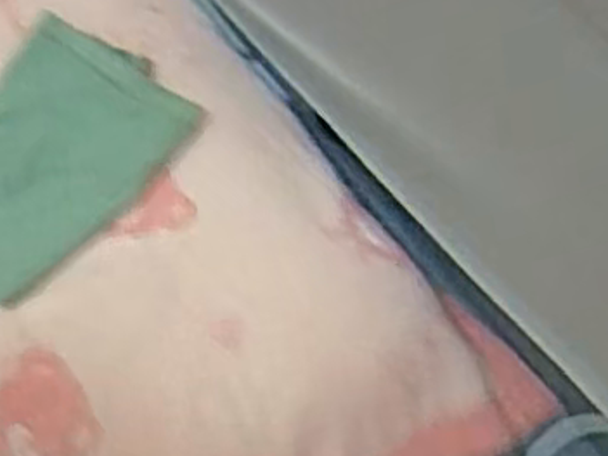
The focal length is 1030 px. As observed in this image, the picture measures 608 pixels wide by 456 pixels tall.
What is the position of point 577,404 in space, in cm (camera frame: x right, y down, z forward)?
(15.9, 10.6, 65.6)

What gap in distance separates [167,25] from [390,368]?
0.307 m

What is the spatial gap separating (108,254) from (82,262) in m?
0.018

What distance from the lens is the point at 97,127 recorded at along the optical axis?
69.2cm

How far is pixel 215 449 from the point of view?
58.0cm

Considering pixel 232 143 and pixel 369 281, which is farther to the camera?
pixel 232 143

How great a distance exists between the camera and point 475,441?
0.656 meters

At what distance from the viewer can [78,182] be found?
2.217ft

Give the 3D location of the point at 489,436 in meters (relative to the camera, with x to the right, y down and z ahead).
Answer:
(0.109, 0.127, 0.660)

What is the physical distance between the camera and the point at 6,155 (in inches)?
26.50

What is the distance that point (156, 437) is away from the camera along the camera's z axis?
0.578 metres

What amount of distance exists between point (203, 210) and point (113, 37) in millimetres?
147

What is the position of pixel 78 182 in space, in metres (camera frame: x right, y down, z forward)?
(-0.151, -0.030, 0.676)

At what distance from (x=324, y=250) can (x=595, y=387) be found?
0.173 m

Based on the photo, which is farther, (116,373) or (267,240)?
(267,240)

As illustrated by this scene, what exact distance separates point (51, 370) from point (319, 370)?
0.157 metres

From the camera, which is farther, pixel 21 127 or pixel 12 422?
pixel 21 127

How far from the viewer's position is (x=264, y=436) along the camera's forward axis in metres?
0.585

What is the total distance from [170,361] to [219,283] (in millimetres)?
64

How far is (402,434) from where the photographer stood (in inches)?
24.14

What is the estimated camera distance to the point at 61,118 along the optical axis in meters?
0.690
